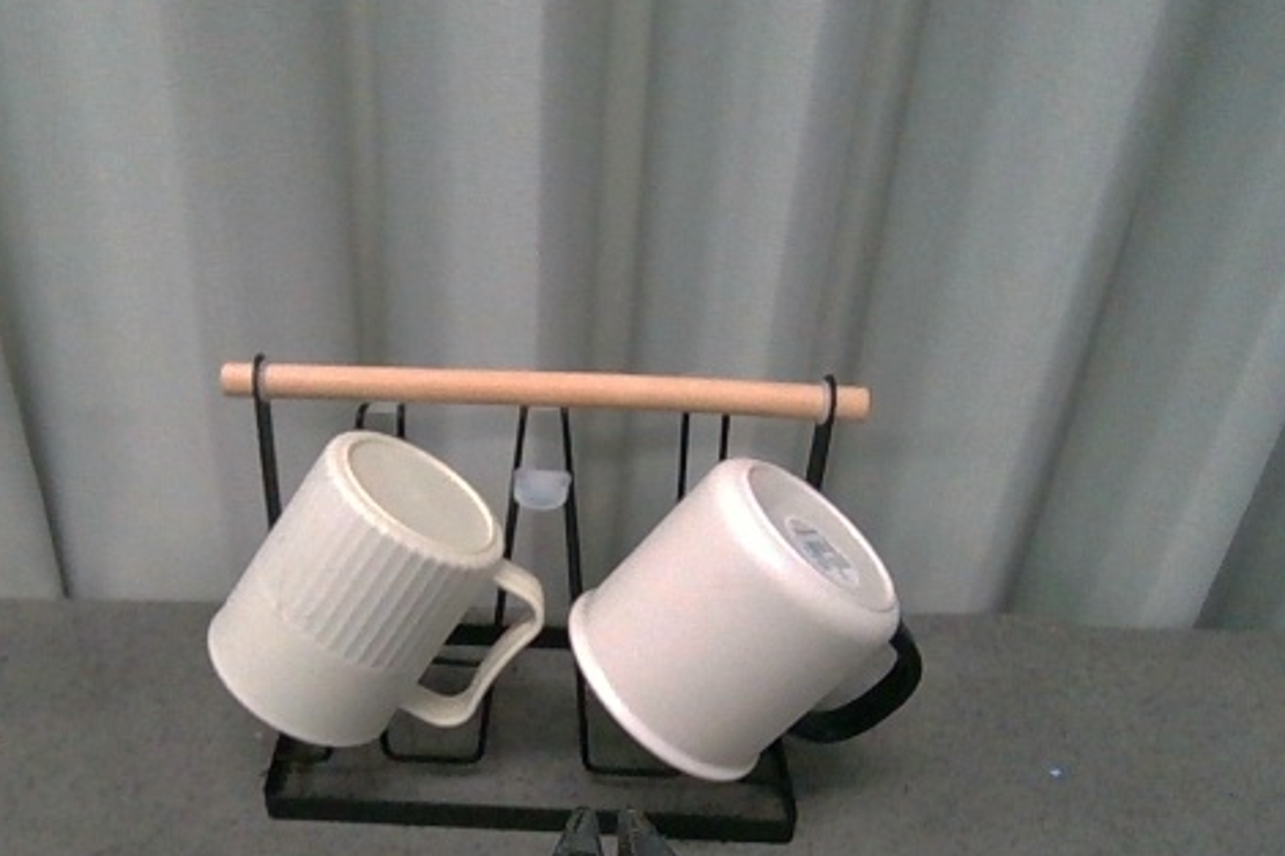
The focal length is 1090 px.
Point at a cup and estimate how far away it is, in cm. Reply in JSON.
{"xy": [364, 578], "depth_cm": 37.8}
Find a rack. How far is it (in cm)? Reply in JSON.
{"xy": [509, 783], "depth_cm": 48.5}
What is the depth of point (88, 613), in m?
0.597
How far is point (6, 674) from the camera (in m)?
0.551
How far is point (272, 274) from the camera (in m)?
0.507
